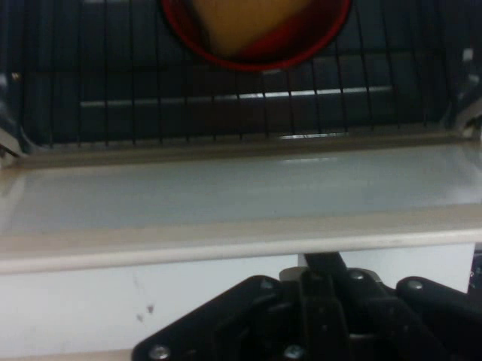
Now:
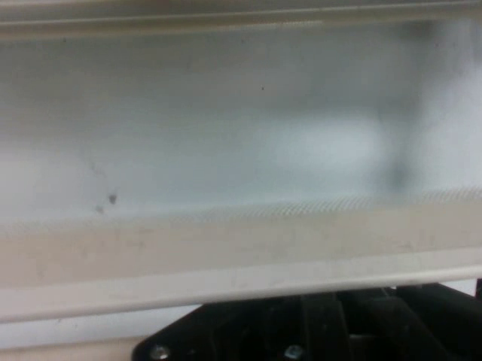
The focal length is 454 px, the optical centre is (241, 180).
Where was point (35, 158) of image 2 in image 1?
[89, 274]
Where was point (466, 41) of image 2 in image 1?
[451, 166]
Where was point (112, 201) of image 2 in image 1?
[150, 311]
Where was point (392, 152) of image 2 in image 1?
[385, 267]
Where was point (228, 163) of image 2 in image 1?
[246, 277]
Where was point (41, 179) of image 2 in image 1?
[93, 292]
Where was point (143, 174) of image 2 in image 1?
[176, 288]
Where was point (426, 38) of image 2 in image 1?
[416, 164]
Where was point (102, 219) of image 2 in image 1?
[143, 327]
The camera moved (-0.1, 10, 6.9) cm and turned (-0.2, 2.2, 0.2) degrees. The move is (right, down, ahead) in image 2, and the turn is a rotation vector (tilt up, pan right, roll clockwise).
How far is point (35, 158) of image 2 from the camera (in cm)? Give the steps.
In image 1: (89, 274)
Lens distortion: small
Corrected for the turn = (89, 274) rotated by (0.2, -2.2, -0.2) degrees = (70, 274)
Disparity in y = 274 - 158 = 116 px
Pixels from centre = 274 - 180 = 94 px
Depth = (focal length · move down - pixels from centre · move ahead) / disparity = (454 · 10 - 94 · 6.9) / 116 = (4540 - 648.6) / 116 = 3891.4 / 116 = 33.5 cm
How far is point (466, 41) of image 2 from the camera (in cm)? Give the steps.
In image 1: (451, 166)
Lens distortion: small
Corrected for the turn = (451, 166) rotated by (0.2, -2.2, -0.2) degrees = (430, 164)
Disparity in y = 164 - 41 = 123 px
Pixels from centre = 164 - 180 = -16 px
Depth = (focal length · move down - pixels from centre · move ahead) / disparity = (454 · 10 - (-16) · 6.9) / 123 = (4540 - (-110.4)) / 123 = 4650.4 / 123 = 37.8 cm
